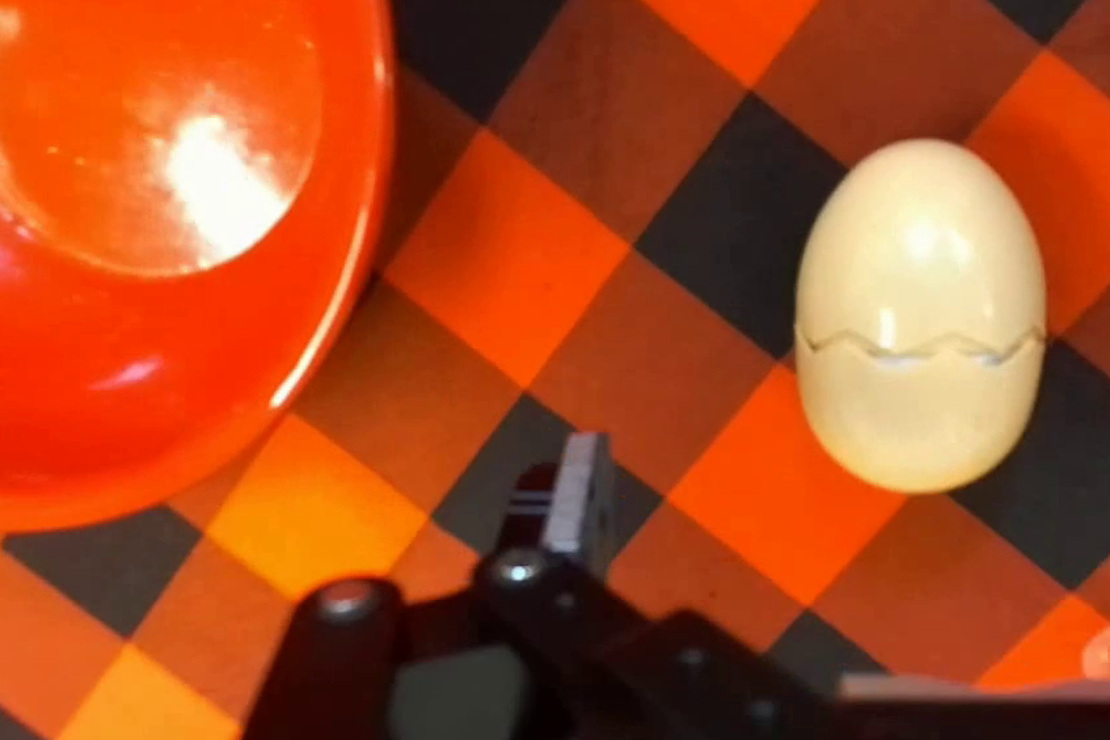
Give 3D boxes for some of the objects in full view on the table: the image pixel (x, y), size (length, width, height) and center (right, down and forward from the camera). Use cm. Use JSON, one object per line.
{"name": "cream plastic egg", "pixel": [919, 330], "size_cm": [5.9, 4.1, 3.9], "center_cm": [6.6, -1.2, 17.3]}

